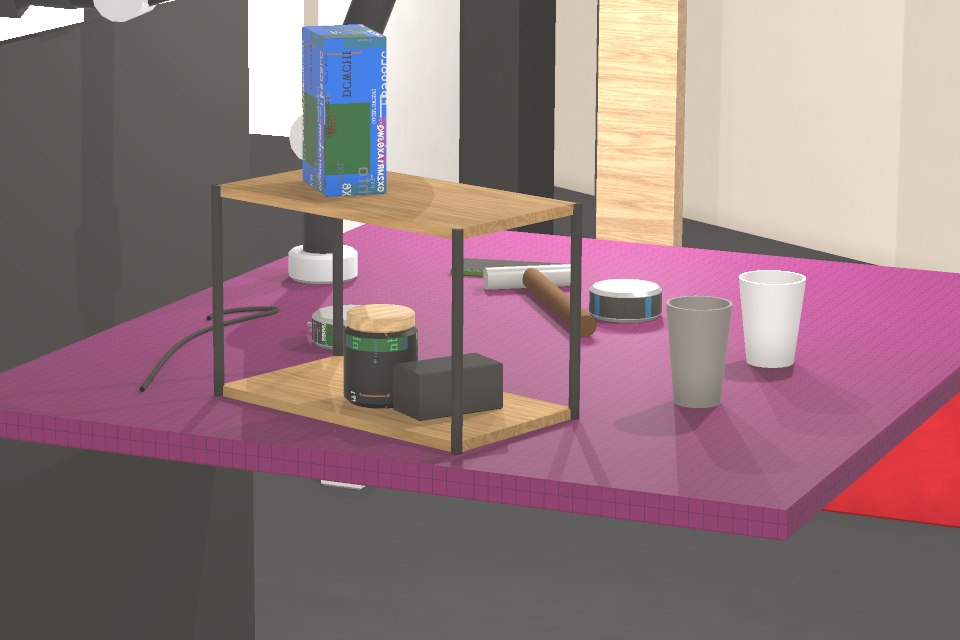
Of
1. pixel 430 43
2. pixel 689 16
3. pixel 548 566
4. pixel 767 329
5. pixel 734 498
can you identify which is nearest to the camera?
pixel 734 498

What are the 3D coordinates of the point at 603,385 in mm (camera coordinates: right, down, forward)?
(132, 70, 3313)

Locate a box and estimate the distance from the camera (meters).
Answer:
(344, 109), 3.138 meters

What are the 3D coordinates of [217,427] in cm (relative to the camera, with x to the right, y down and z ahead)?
(-26.5, 10.9, 313.7)

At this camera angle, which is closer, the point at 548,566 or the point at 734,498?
the point at 734,498

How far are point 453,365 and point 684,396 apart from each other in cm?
31.4

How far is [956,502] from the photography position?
16.673 ft

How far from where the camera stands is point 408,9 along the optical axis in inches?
207.40

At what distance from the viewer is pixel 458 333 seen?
3.015 m

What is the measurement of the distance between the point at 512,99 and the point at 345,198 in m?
2.857

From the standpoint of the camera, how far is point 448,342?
3.498m

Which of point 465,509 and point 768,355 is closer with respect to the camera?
point 768,355

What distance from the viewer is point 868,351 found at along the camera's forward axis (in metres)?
3.469

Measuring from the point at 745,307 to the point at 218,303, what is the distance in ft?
1.914

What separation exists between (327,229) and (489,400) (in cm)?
68.4

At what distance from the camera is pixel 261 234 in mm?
7383

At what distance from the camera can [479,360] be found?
3170 mm

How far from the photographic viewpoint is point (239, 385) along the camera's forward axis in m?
3.259

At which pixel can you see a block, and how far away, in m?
[433, 386], 3.122 m
